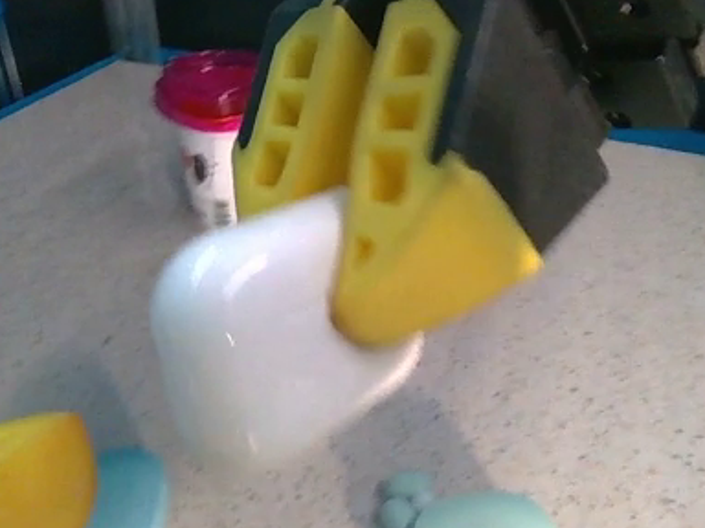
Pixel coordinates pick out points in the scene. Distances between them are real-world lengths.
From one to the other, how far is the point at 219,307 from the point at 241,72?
0.394 m

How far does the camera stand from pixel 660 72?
0.142 metres

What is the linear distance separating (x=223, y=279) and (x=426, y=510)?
22.4 centimetres

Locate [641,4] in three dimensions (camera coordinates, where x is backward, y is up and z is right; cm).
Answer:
(-13.6, 5.2, 5.8)

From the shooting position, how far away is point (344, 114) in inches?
5.80

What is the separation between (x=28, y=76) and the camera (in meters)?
0.752

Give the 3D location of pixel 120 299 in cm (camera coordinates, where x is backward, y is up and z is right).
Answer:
(-46.5, -2.2, -14.5)

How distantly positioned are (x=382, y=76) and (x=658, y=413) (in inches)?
12.45

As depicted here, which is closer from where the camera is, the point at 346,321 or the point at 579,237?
the point at 346,321

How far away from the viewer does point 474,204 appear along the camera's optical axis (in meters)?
0.121

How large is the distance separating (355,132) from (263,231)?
0.038 meters

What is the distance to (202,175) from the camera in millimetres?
490

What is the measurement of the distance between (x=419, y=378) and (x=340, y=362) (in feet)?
0.930

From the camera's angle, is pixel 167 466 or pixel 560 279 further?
pixel 560 279

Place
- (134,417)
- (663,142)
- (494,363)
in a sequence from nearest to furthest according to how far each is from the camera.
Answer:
(134,417), (494,363), (663,142)

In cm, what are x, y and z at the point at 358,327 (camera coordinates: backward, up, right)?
(-12.8, -1.1, 0.1)

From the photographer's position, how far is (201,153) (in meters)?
0.475

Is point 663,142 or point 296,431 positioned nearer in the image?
point 296,431

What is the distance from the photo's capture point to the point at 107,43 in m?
0.847

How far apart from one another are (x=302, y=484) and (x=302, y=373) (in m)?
0.244

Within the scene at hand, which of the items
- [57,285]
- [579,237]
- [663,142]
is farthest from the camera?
[663,142]

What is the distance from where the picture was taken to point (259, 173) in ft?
0.505

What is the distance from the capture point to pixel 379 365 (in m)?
0.136
